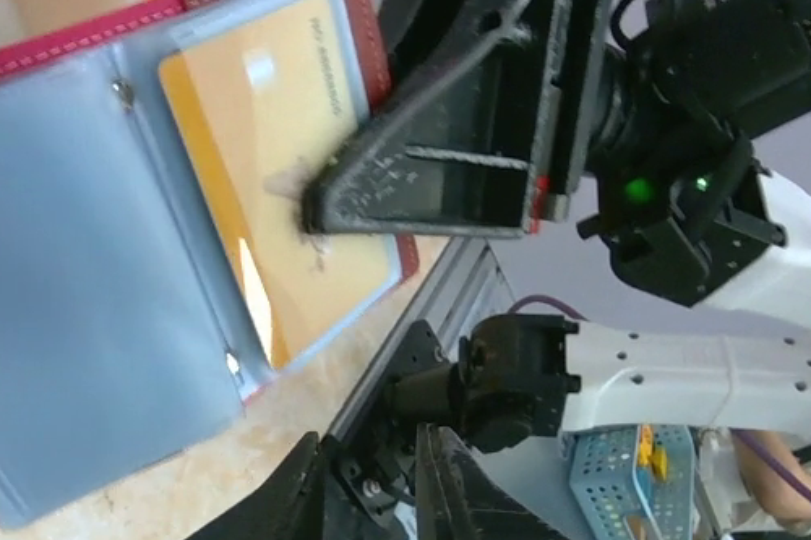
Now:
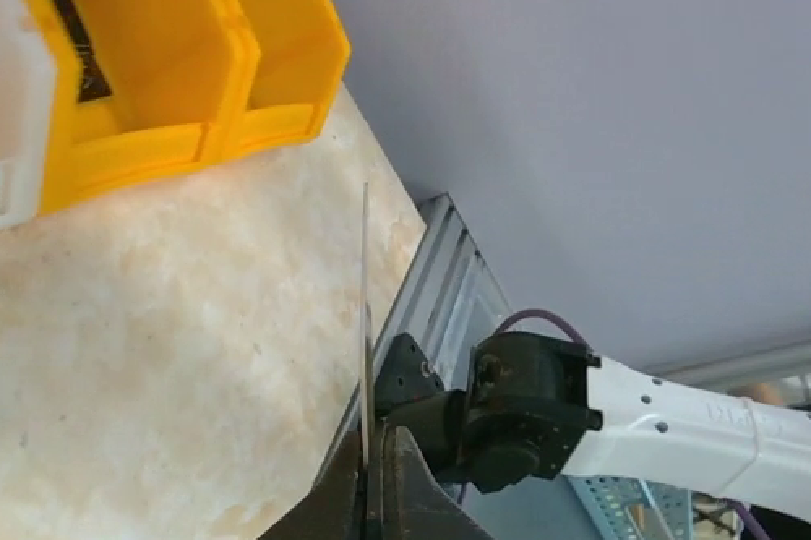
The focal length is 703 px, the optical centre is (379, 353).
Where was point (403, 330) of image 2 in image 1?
[421, 317]
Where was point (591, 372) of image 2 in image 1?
[569, 339]
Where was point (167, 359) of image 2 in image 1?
hidden
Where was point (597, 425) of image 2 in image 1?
[576, 388]
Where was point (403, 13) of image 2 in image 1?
hidden
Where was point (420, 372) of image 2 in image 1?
[432, 354]
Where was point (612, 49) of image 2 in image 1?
hidden
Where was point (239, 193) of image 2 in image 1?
hidden
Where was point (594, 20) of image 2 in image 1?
hidden
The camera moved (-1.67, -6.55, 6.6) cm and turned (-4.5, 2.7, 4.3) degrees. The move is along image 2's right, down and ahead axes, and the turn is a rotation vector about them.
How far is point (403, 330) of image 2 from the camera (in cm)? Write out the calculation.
Match in image 1: (421, 317)
Lens distortion: small
Without the rotation = (421, 317) rotated by (4.5, -2.7, -4.3) degrees = (383, 260)
Parallax in y = 260 - 330 = -70 px
Pixels from centre = 260 - 353 = -93 px
Depth = (focal length · move down - pixels from centre · move ahead) / parallax = (703 · (-6.55) - (-93) · 6.6) / (-70) = (-4604.65 - (-613.8)) / (-70) = -3990.85 / (-70) = 57.0 cm
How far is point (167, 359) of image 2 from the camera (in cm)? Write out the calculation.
Match in image 1: hidden, so can't triangulate
Depth by eye ≈ 36.6 cm
